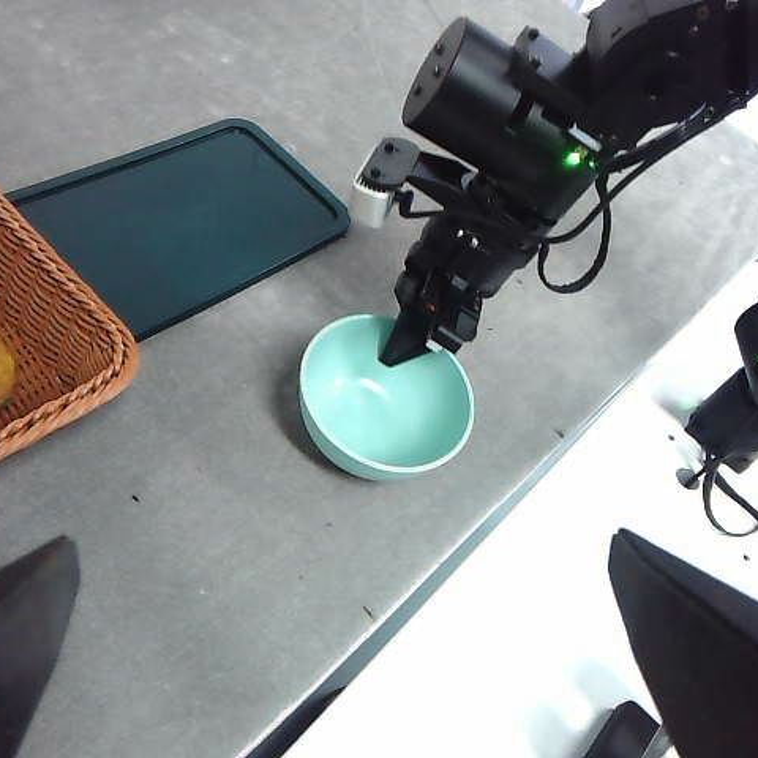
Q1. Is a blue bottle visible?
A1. no

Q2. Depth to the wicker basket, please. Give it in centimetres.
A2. 45 cm

